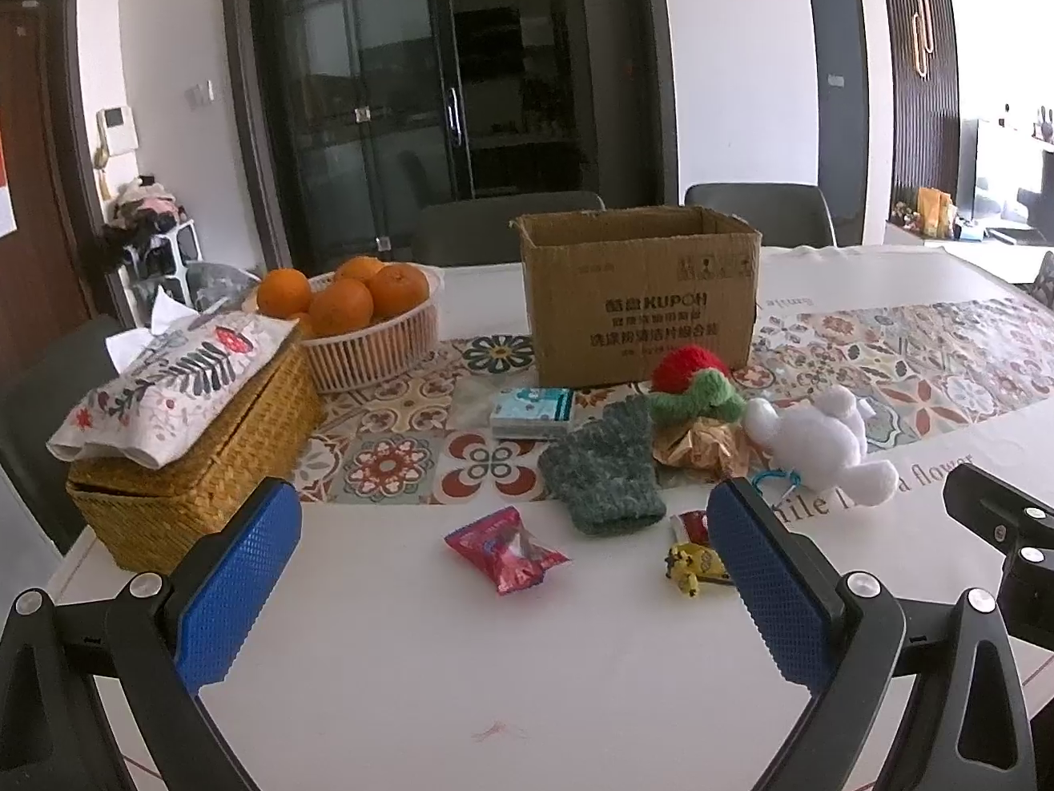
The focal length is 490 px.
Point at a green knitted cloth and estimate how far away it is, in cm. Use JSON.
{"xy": [600, 470], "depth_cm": 35.6}
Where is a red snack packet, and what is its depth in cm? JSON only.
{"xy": [493, 543], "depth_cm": 30.2}
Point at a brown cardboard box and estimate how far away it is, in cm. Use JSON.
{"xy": [622, 286], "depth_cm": 44.6}
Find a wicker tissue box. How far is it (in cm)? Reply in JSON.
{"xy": [146, 514], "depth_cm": 27.0}
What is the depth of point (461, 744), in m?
0.20
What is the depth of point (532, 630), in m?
0.27
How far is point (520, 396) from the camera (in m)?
0.45
